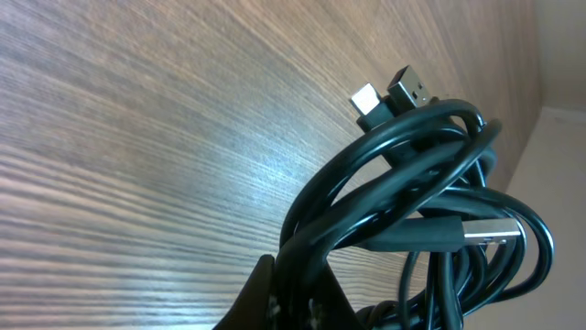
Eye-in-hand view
The z-distance from the camera to the surface at (167,124) is 0.181m.
Measured point to point, the surface at (73,310) and the surface at (463,239) are 0.214m apart.
The vector from the surface at (301,44) to the surface at (90,115) has a length of 0.151m.
